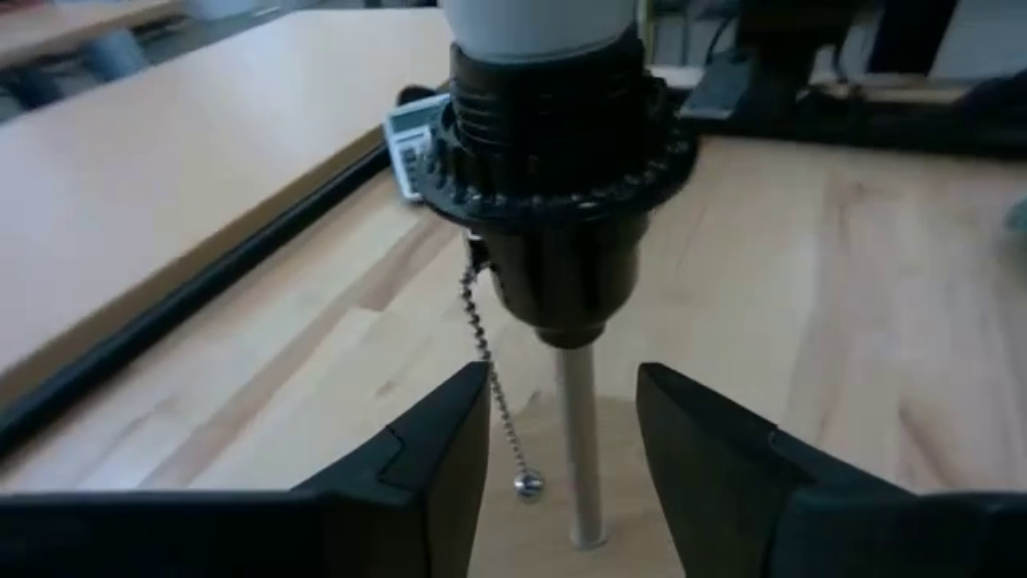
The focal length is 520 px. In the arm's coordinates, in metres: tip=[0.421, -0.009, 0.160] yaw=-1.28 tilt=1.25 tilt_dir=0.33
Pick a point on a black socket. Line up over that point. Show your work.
Black socket: at (554, 145)
Where the gripper would land: (566, 383)
Error right in the image ≈ 0.001 m
Error up in the image ≈ 0.011 m
Image right, in the arm's axes = (cos(yaw), sin(yaw)) = (cos(-1.28), sin(-1.28)) = (0.287, -0.958)
Image up, in the arm's axes = (-sin(yaw), cos(yaw)) = (0.958, 0.287)
Move = error right × image right + error up × image up = 0.001 × (0.287, -0.958) + 0.011 × (0.958, 0.287) = (0.011, 0.002) m
Target = tip + move = (0.421, -0.009) + (0.011, 0.002) = (0.432, -0.007) m
Length of the move = √(0.011² + 0.002²) = 0.011 m
Lined up before moving (within 0.02 m)? 0.011 < 0.02, so yes
